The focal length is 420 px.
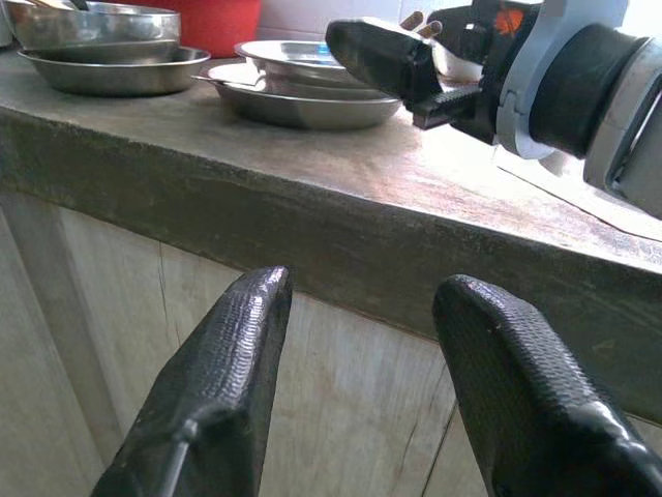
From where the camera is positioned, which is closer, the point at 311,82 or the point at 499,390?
the point at 499,390

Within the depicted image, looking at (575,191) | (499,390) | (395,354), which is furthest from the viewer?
(395,354)

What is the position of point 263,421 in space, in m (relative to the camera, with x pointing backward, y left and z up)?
(-0.070, 0.012, -0.029)

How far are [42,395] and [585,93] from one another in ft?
2.02

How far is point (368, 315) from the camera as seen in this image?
10.46 inches

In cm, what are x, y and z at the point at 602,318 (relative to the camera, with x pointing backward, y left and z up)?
(-19.8, -12.7, -3.3)

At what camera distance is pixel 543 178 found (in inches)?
10.88

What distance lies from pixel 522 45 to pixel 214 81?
241 mm

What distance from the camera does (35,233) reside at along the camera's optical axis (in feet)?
1.35

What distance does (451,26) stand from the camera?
0.21m

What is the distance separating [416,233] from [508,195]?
6.9cm

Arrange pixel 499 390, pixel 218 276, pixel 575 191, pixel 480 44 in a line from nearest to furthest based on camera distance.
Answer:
1. pixel 499 390
2. pixel 480 44
3. pixel 575 191
4. pixel 218 276

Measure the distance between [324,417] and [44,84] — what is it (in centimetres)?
41.7

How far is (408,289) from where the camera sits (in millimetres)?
240

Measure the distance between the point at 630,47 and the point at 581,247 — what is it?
8.7 cm

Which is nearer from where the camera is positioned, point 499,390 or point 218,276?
point 499,390

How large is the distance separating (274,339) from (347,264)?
0.560ft

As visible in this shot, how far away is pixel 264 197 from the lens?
25.5 cm

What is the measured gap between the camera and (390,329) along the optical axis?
0.29m

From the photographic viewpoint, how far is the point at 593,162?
157 mm

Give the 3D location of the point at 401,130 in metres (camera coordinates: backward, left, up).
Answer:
(-0.357, -0.057, 0.099)

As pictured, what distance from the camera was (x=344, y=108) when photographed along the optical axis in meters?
0.31

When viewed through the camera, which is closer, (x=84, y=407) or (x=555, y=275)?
(x=555, y=275)
